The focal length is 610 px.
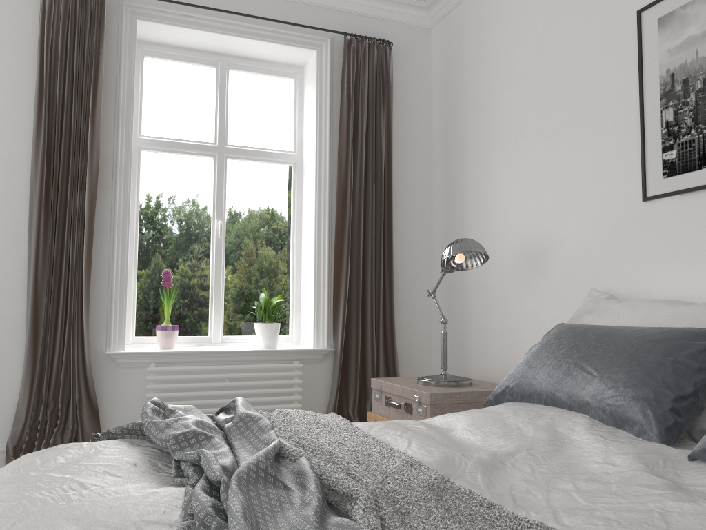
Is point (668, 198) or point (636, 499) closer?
point (636, 499)

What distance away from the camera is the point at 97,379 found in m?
3.35

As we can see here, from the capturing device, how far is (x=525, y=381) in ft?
6.95

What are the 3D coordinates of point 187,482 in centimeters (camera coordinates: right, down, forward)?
(-35, 46, 129)

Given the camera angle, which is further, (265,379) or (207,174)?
(207,174)

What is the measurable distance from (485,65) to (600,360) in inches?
90.2

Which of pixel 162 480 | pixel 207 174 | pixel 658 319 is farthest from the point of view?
pixel 207 174

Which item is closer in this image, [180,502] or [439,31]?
[180,502]

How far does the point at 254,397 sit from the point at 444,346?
3.99ft

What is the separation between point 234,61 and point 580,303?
2716mm

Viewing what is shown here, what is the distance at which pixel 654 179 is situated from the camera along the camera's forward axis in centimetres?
246

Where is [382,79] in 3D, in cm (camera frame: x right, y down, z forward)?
(20, -122, 403)

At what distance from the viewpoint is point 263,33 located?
386 cm

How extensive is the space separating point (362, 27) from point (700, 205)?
8.52 ft

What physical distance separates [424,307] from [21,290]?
242 centimetres

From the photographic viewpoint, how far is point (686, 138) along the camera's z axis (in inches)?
91.9

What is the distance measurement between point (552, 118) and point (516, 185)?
1.37ft

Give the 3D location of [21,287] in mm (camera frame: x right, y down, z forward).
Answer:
(-1763, 119, 3247)

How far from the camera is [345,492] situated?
113cm

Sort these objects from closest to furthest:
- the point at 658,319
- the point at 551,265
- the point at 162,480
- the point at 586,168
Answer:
the point at 162,480, the point at 658,319, the point at 586,168, the point at 551,265

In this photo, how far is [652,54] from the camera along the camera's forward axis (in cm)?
250

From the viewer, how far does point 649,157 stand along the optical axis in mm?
2491

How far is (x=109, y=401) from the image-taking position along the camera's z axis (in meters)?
3.37
